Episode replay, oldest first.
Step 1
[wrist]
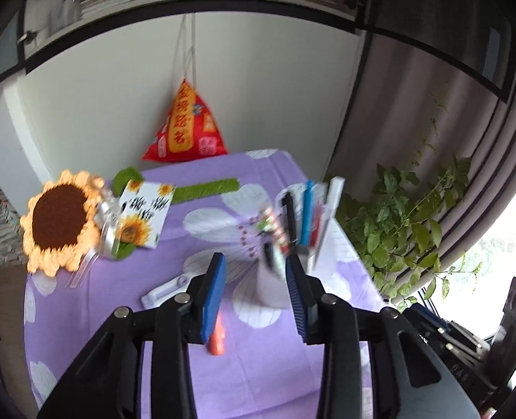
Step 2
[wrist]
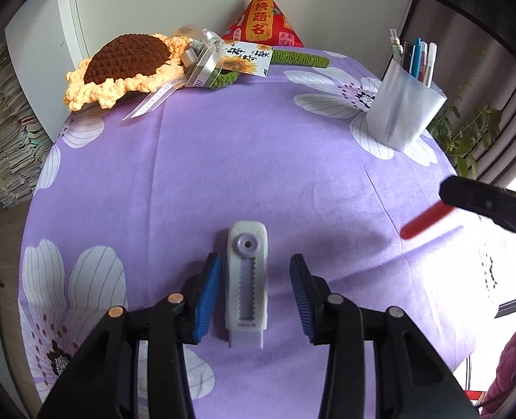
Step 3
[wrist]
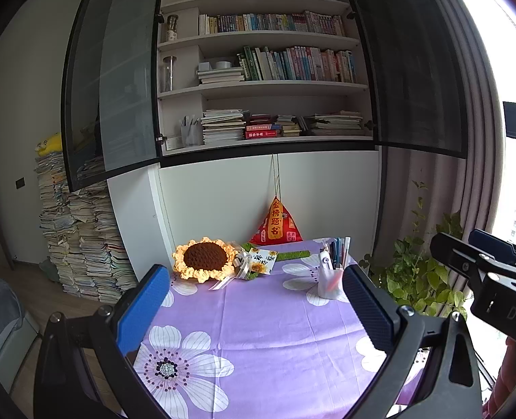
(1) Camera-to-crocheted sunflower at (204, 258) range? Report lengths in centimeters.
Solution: The depth at the crocheted sunflower at (204, 258) is 57.5 cm.
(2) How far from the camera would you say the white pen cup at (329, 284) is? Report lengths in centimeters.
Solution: Relative to the camera, the white pen cup at (329, 284) sits at a depth of 44.8 cm.
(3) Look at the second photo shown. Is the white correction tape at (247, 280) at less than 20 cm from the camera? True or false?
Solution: True
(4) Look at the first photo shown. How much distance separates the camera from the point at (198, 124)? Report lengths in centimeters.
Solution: The estimated depth of the point at (198, 124) from the camera is 40.8 cm.
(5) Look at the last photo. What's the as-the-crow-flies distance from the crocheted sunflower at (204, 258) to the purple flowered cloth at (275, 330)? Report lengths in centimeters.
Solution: A string stretched from the crocheted sunflower at (204, 258) to the purple flowered cloth at (275, 330) would measure 28.9 cm.
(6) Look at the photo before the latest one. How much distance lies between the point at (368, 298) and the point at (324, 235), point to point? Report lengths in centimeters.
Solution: Going straight from the point at (368, 298) to the point at (324, 235) covers 6.0 cm.
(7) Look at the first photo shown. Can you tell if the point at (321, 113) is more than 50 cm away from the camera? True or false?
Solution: True
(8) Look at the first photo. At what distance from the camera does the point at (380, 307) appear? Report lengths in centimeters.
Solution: The point at (380, 307) has a depth from the camera of 23.3 cm.
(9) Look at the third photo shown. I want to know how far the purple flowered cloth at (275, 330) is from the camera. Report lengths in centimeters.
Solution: In camera coordinates, the purple flowered cloth at (275, 330) has a depth of 39.3 cm.
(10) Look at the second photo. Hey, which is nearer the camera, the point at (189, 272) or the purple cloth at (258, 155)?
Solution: Out of the point at (189, 272) and the purple cloth at (258, 155), closest to the camera is the point at (189, 272).
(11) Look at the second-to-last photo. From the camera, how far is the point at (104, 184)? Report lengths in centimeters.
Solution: Along the camera's viewing axis, the point at (104, 184) is 15.2 cm out.
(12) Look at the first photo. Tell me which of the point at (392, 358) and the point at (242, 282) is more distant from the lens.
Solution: As for the point at (392, 358) and the point at (242, 282), the farther away is the point at (242, 282).
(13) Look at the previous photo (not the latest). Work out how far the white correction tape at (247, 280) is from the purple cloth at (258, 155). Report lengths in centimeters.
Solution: The vector from the white correction tape at (247, 280) to the purple cloth at (258, 155) has a length of 10.9 cm.
